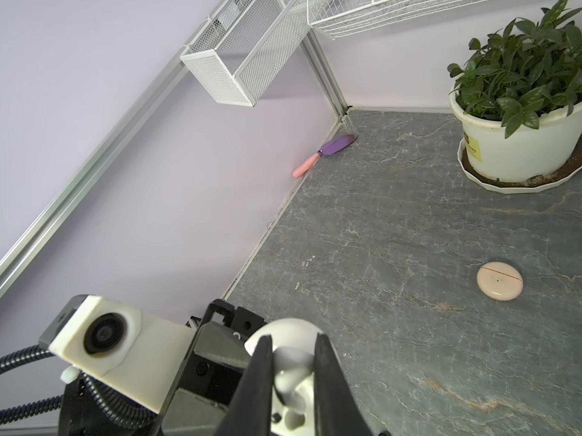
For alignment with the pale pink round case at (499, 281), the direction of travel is right.
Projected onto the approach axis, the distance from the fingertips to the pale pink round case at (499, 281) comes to 19.4 cm.
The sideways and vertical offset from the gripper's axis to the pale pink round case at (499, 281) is 28.8 cm right and 14.6 cm down.
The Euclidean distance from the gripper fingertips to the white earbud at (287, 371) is 1.6 cm.
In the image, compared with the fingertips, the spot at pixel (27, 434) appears lower.
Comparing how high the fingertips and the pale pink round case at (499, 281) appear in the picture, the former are lower.
